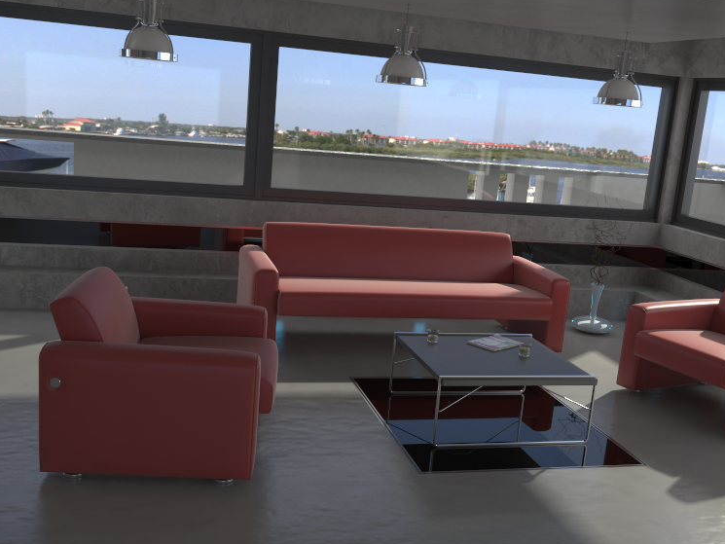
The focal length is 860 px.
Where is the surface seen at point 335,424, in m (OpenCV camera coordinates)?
(-0.17, 0.93, 5.24)

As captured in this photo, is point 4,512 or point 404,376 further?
point 404,376

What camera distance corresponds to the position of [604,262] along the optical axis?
8.03 meters

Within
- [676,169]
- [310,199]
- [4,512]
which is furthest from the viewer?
[676,169]

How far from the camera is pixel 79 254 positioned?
7.61m

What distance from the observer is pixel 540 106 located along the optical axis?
8.54 m

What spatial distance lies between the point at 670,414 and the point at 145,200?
4689 mm

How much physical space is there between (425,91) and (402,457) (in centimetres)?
439

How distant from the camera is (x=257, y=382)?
421cm

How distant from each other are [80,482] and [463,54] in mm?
5513

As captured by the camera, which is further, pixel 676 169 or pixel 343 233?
pixel 676 169

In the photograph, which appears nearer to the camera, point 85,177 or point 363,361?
point 363,361

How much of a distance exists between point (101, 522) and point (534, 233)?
5801mm

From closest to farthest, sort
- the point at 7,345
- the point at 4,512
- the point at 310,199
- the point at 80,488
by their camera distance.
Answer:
the point at 4,512, the point at 80,488, the point at 7,345, the point at 310,199

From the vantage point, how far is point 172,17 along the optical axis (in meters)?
7.40

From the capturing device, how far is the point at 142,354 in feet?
13.6

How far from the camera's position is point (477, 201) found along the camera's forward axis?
8.53 meters

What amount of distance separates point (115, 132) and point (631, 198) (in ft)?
17.0

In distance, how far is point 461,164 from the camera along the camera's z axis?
8.47 metres

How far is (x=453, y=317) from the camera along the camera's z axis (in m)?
6.76

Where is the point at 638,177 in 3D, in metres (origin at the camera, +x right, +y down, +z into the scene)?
(2.89, -0.99, 8.97)

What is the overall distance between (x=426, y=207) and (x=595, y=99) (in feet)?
6.95

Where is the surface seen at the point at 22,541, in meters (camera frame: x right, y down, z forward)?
(-1.43, 1.14, 3.64)
